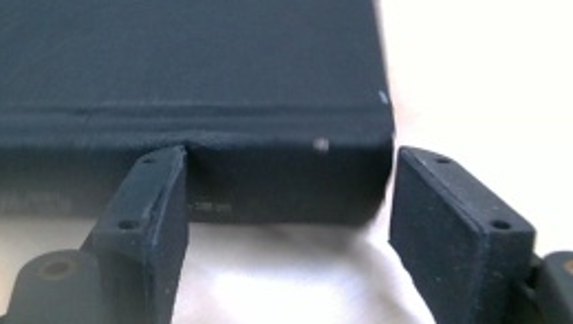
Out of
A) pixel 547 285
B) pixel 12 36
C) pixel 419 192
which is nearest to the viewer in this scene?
pixel 547 285

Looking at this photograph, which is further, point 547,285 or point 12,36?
point 12,36

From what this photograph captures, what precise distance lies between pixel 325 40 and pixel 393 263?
60 mm

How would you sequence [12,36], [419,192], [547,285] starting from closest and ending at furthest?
[547,285]
[419,192]
[12,36]

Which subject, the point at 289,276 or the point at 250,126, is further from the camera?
the point at 289,276

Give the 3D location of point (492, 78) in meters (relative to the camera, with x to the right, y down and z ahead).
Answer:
(0.065, -0.027, 0.157)

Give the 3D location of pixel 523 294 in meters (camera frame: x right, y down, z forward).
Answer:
(0.033, 0.019, 0.070)

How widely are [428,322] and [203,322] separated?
5.5cm

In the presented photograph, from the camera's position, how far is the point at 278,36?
0.368 feet

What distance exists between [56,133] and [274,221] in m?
0.059

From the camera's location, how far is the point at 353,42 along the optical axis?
112 mm

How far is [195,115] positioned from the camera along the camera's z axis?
0.096m

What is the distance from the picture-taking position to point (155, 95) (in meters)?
0.098

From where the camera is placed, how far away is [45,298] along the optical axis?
57mm

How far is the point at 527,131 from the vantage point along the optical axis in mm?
147

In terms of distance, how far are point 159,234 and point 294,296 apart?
0.203 ft

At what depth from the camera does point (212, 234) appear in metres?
0.133

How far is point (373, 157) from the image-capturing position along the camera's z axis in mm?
97

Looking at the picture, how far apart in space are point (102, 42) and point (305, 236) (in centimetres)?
7.2

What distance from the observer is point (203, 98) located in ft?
0.322

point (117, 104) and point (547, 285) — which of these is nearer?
point (547, 285)

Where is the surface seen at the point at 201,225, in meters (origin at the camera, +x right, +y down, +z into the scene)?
(-0.024, 0.018, 0.133)

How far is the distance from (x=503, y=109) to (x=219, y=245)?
95 millimetres
